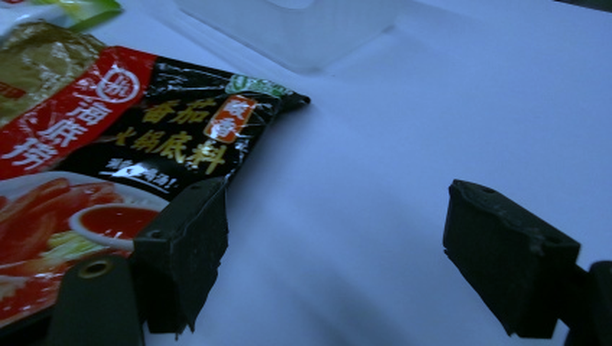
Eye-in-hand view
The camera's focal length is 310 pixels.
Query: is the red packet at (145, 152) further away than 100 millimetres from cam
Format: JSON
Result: {"result": true}
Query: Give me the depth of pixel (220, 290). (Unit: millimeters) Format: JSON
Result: {"result_mm": 144}
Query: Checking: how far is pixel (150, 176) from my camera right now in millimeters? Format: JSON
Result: {"result_mm": 154}
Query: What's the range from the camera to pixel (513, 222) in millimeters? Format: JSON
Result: {"result_mm": 71}
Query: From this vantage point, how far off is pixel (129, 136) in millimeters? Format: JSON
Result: {"result_mm": 177}
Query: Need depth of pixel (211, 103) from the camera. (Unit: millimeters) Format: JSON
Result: {"result_mm": 180}
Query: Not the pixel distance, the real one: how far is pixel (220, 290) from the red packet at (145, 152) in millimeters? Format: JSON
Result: {"result_mm": 82}
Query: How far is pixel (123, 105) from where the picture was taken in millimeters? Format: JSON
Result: {"result_mm": 202}
